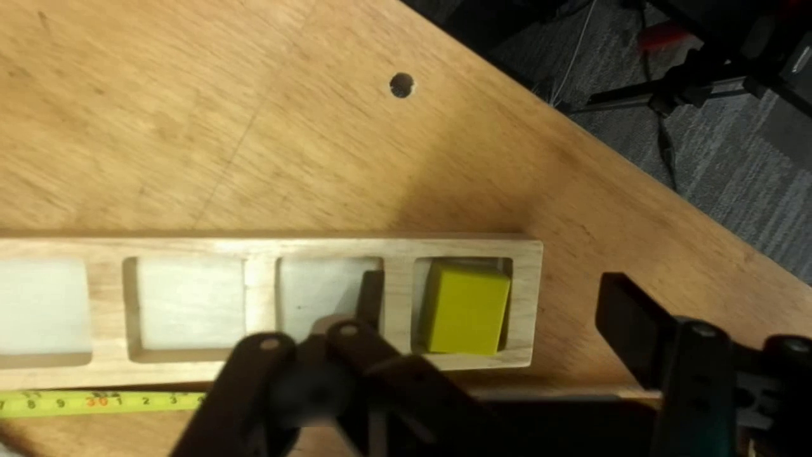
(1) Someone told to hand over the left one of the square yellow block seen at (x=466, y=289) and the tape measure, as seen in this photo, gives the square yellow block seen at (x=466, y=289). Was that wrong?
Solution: Yes
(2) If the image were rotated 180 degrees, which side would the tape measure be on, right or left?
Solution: Right
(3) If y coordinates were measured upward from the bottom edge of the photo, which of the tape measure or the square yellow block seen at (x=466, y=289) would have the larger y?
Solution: The square yellow block
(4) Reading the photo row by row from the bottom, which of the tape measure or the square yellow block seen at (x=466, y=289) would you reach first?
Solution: The tape measure
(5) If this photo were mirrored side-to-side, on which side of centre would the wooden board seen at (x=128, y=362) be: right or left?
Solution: Right
